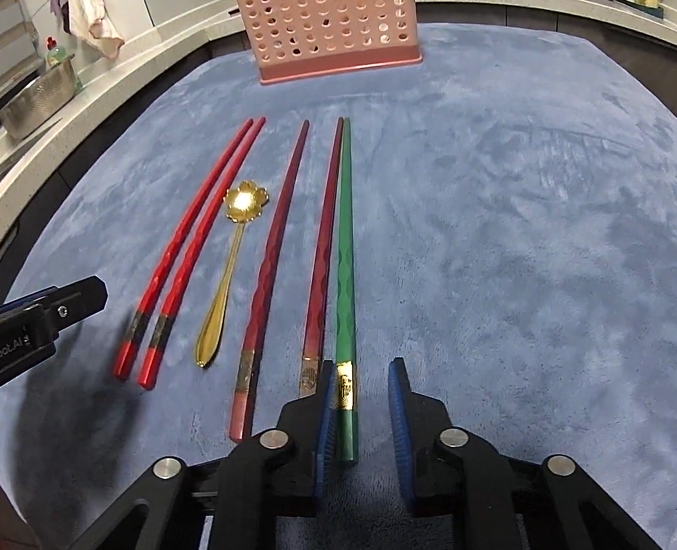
Note to self: check how much farther the point at column 565, row 130 is from the camera than the point at column 612, row 471.

Approx. 12.5 cm.

Of the point at column 245, row 53 and the point at column 397, row 297, which lies nearer to the camera?

The point at column 397, row 297.

is the point at column 402, row 360 closer than 7 cm to the camera

No.

If you stretched a string from the point at column 397, row 297 straight to the point at column 565, row 130, how long would it be?

Approx. 19.5 cm.

Which of these is closer to the viewer: the point at column 552, row 130 or the point at column 420, row 258?

The point at column 420, row 258.

